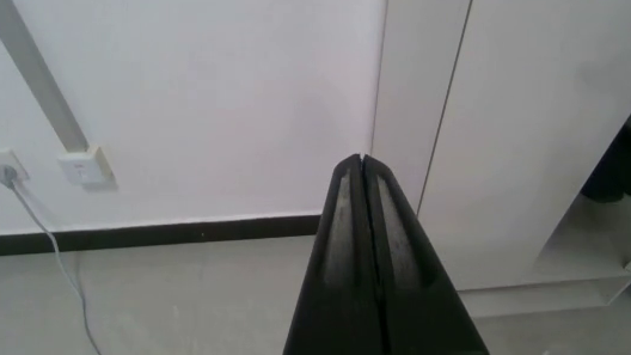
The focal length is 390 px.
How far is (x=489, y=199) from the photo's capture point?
449 millimetres

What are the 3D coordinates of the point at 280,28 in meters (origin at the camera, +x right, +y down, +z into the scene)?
(-0.047, -0.197, 0.520)

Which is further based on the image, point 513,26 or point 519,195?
point 519,195

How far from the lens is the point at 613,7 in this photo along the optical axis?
30.5cm

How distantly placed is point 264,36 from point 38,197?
474 mm

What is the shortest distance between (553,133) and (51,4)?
1.937 ft

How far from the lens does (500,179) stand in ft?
1.41

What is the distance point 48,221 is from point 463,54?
2.395 feet

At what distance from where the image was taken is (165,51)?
52.7 centimetres

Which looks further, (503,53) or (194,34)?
(194,34)

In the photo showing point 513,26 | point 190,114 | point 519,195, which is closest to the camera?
point 513,26

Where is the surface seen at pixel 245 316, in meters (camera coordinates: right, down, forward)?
(-0.122, 0.242, 0.679)

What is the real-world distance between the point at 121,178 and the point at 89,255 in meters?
0.21

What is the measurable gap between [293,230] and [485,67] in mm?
516

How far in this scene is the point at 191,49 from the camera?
52.7 centimetres

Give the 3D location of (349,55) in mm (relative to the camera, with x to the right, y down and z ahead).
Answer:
(48, -172, 551)

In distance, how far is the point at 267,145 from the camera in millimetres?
638

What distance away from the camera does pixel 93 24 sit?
19.54 inches

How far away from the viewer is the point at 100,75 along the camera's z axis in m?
0.54

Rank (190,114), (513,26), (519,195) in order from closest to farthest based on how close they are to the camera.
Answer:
(513,26), (519,195), (190,114)

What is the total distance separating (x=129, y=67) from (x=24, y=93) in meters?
0.15

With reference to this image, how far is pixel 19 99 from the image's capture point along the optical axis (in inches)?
21.58

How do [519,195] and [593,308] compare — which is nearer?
[519,195]
